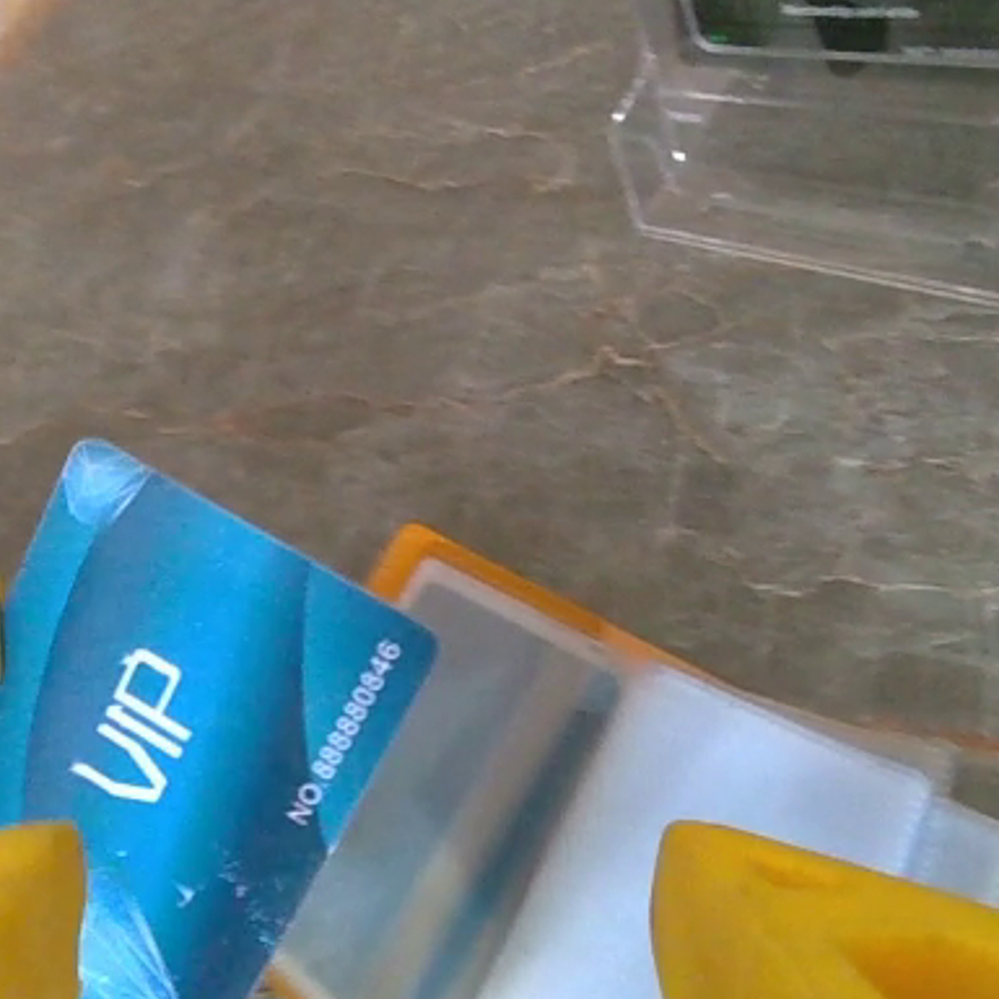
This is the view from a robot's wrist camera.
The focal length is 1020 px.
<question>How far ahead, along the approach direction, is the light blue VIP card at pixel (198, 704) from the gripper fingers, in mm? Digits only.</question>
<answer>35</answer>
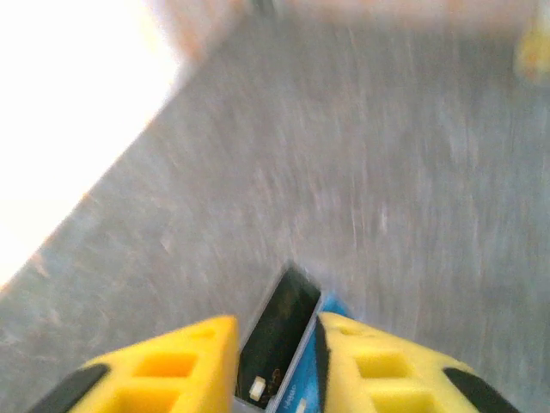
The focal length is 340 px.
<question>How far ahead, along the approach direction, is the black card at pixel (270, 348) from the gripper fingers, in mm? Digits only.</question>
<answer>89</answer>
